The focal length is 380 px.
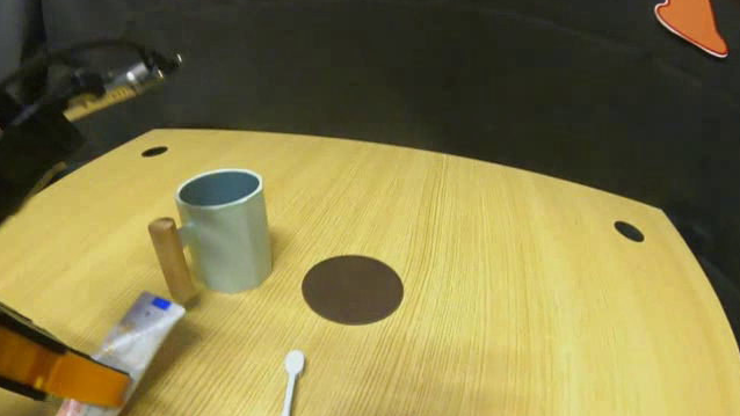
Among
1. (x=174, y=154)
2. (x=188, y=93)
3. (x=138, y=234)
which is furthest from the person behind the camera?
(x=188, y=93)

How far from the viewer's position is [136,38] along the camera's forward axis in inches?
25.41

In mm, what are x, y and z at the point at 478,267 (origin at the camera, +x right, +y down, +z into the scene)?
(117, 66, 379)

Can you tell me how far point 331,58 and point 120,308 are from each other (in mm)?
547

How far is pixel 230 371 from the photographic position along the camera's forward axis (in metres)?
0.23

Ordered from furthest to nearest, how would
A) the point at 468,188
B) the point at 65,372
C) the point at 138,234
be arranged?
the point at 468,188, the point at 138,234, the point at 65,372

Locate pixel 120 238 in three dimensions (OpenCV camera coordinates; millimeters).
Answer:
(-299, 31, 374)

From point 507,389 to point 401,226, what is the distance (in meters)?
0.24

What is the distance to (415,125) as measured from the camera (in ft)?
2.12

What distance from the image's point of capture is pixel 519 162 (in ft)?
2.07

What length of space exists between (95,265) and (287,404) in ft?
0.95

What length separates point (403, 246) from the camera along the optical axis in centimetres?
40.1

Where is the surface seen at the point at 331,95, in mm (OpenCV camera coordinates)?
(-62, -235, 651)

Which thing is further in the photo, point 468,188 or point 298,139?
point 298,139

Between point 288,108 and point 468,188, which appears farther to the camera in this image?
point 288,108

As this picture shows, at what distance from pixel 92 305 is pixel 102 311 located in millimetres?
18

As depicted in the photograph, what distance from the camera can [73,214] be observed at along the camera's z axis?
417 mm

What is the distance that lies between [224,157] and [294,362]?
47.5cm

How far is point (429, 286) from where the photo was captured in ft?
1.13

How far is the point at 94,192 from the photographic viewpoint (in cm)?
47.8

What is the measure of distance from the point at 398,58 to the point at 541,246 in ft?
1.28

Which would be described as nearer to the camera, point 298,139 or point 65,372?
point 65,372

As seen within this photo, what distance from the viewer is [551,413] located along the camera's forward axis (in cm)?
22.3
